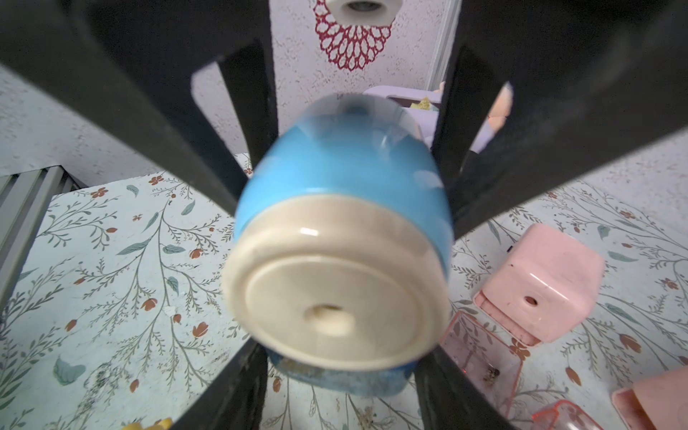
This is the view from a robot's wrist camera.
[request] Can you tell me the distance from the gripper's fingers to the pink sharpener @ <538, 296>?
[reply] 156 millimetres
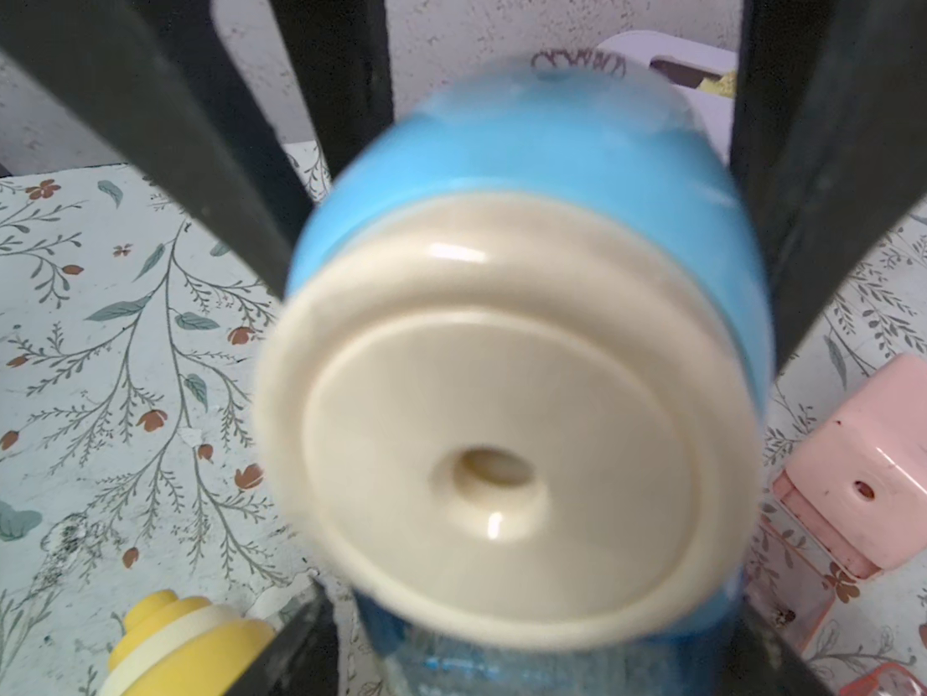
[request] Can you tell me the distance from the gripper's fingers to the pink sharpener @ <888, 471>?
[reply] 179 millimetres
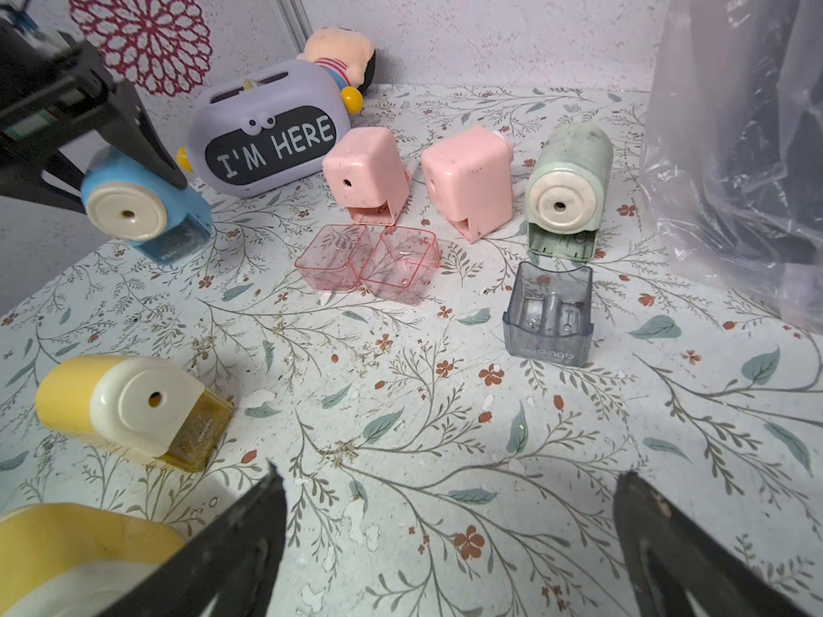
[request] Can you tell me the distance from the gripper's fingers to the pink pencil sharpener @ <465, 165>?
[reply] 240 millimetres
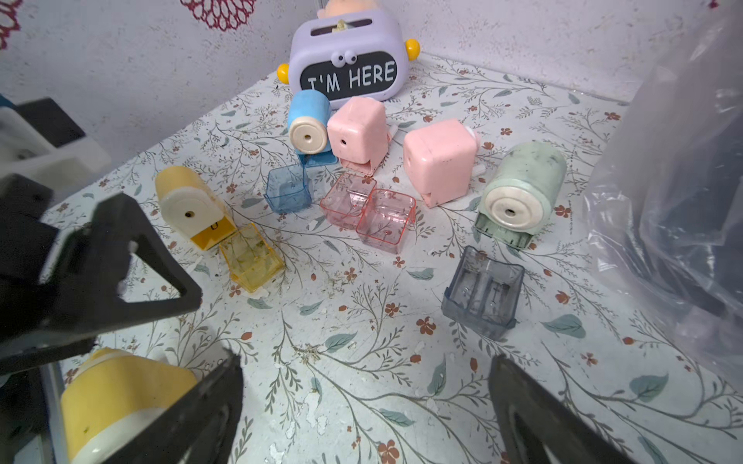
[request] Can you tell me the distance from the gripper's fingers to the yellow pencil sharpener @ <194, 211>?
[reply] 272 millimetres
